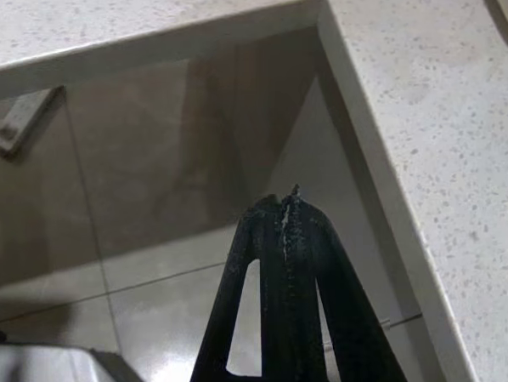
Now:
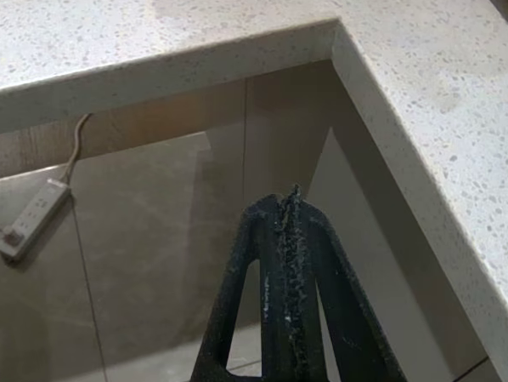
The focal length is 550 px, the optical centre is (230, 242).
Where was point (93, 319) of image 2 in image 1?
[88, 214]
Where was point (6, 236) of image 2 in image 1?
[0, 130]
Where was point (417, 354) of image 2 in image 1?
[377, 291]
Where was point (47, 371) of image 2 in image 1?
[47, 261]
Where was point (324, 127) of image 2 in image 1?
[311, 73]
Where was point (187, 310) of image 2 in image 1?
[178, 207]
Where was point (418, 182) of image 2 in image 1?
[382, 168]
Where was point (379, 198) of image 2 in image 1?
[354, 155]
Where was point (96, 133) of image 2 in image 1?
hidden
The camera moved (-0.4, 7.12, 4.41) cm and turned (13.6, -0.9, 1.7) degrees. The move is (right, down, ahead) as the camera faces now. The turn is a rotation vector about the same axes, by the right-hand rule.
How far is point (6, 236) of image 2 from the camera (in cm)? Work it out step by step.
Match in image 1: (0, 130)
Lens distortion: small
With the camera's turn undone = (0, 130) rotated by (-13.6, 0.9, -1.7) degrees = (13, 269)
Shift in y = 269 - 236 = 33 px
Pixels from centre = 269 - 242 = 27 px
Depth = (focal length · move down - pixels from centre · move ahead) / shift = (550 · 7.12 - 27 · 4.41) / 33 = (3916 - 119.07) / 33 = 3796.93 / 33 = 115.1 cm
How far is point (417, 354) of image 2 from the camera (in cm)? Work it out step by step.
Match in image 1: (377, 291)
Lens distortion: small
With the camera's turn undone = (377, 291) rotated by (-13.6, 0.9, -1.7) degrees = (398, 424)
Shift in y = 424 - 354 = 70 px
Pixels from centre = 424 - 242 = 182 px
Depth = (focal length · move down - pixels from centre · move ahead) / shift = (550 · 7.12 - 182 · 4.41) / 70 = (3916 - 802.62) / 70 = 3113.38 / 70 = 44.5 cm
